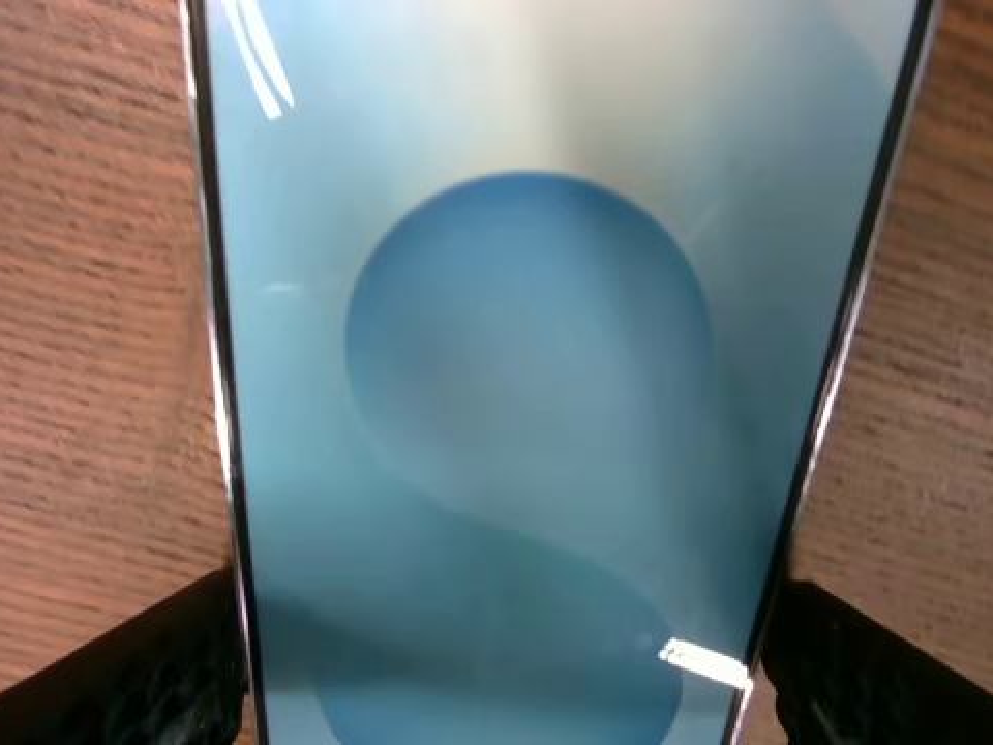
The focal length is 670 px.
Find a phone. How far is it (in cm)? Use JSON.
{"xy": [545, 193], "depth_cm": 7.1}
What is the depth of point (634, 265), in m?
0.074
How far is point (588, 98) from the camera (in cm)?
6.8
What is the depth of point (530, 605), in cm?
8.9
